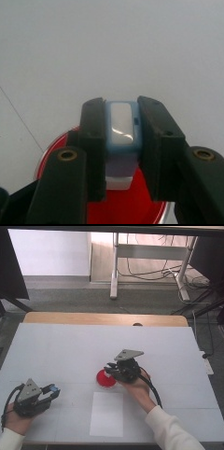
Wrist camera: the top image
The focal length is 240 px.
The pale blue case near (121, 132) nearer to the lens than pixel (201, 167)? No
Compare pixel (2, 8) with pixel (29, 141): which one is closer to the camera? Pixel (29, 141)
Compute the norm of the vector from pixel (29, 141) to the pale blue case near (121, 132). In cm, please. 10.2 centimetres
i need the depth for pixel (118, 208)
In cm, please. 13.2 centimetres
